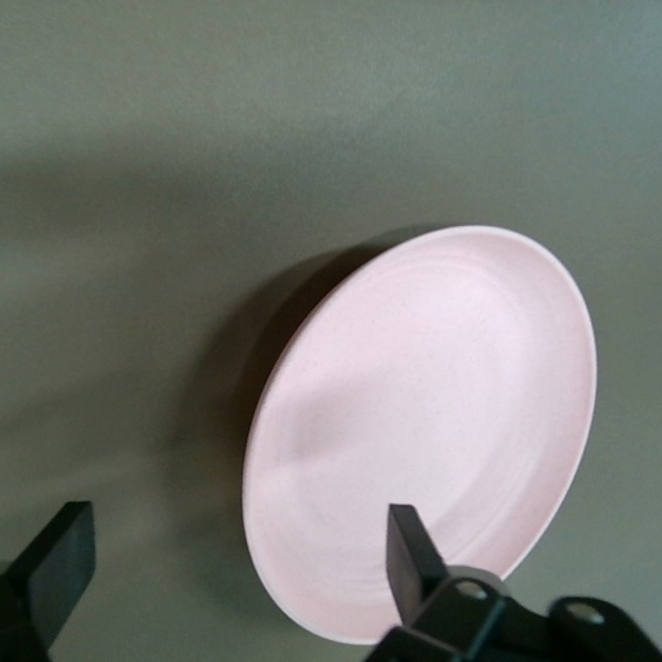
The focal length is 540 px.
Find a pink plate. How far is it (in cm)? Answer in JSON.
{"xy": [432, 389], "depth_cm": 26.5}
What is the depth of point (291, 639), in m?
0.270
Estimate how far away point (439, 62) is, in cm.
23.2
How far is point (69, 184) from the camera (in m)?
0.182
